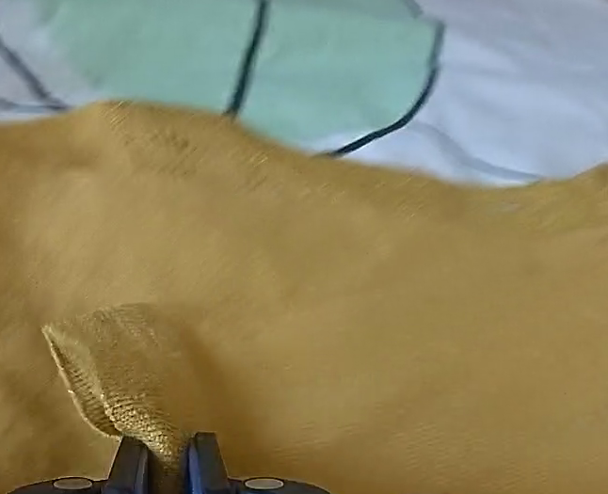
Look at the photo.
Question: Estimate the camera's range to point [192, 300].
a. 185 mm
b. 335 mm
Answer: a

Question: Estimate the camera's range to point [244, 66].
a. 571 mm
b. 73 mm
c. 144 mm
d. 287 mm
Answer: d

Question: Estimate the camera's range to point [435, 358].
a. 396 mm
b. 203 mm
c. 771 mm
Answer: b

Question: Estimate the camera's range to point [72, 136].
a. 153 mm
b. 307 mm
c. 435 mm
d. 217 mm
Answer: d

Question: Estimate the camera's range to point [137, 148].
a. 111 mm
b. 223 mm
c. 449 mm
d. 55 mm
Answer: b

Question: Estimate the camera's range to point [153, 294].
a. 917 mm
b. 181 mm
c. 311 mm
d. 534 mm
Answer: b

